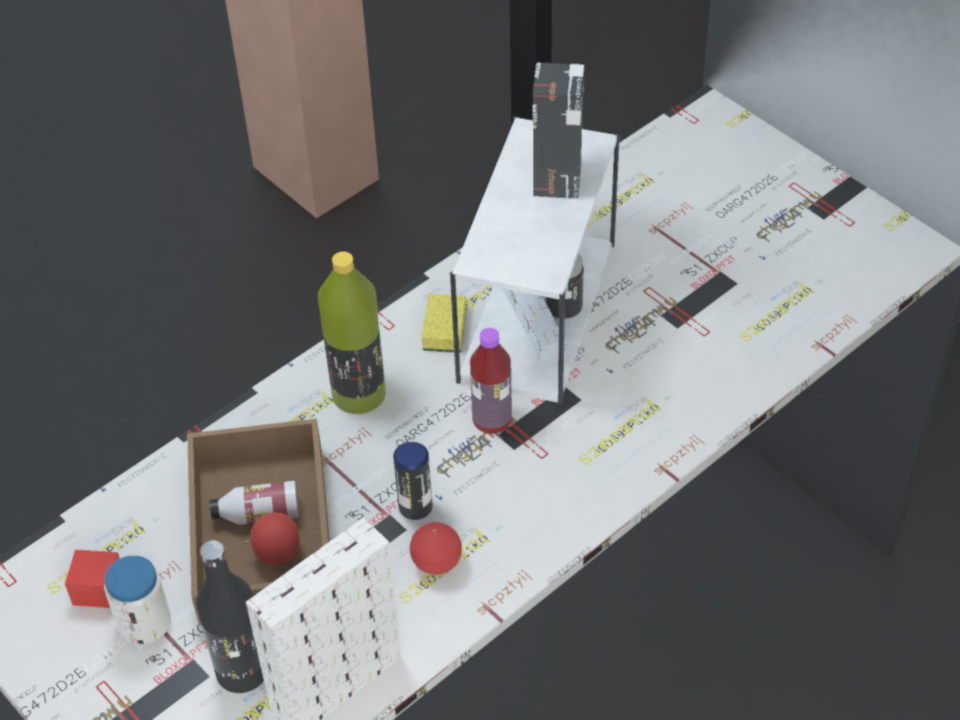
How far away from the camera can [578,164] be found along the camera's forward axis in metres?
2.662

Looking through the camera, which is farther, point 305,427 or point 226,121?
point 226,121

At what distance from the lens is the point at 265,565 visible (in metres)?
2.587

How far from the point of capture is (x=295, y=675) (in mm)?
2296

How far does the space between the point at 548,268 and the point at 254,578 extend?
639 millimetres

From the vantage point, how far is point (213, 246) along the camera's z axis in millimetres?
4316

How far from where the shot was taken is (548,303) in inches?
112.97

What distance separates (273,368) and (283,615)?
1.897 meters

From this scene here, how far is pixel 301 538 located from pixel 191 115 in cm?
227.7

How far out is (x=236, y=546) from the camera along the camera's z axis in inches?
102.80

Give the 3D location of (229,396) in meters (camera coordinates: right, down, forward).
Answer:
(-0.577, 0.084, 3.999)

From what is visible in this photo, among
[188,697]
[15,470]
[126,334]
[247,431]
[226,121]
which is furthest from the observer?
[226,121]

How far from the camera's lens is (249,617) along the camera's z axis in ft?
7.667

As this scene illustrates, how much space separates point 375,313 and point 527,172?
0.349 meters

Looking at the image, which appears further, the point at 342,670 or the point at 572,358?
the point at 572,358

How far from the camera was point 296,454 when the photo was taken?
272.2cm

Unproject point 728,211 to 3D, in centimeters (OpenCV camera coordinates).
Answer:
(43.7, -26.1, 305.4)

